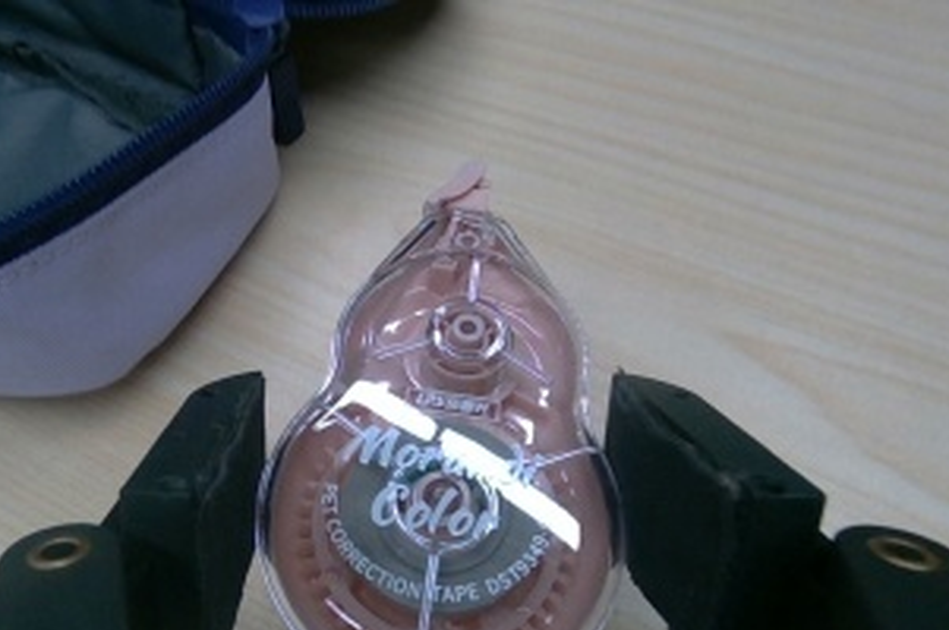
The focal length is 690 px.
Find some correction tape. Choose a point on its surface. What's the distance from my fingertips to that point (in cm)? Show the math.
Where the fingertips would meet: pixel (431, 417), depth ≈ 11.2 cm
Correction tape: pixel (439, 511), depth ≈ 7.6 cm
Forward = object depth − fingertip depth = 7.6 − 11.2 = -3.6 cm
Right of the fingertips ≈ -0.2 cm
Down from the fingertips ≈ 0.8 cm
Total distance = √(forward² + right² + down²) = √((-3.6)² + (-0.2)² + 0.8²) = 3.7 cm
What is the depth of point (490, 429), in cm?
8.1
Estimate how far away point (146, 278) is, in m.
0.14
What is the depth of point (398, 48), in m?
0.21
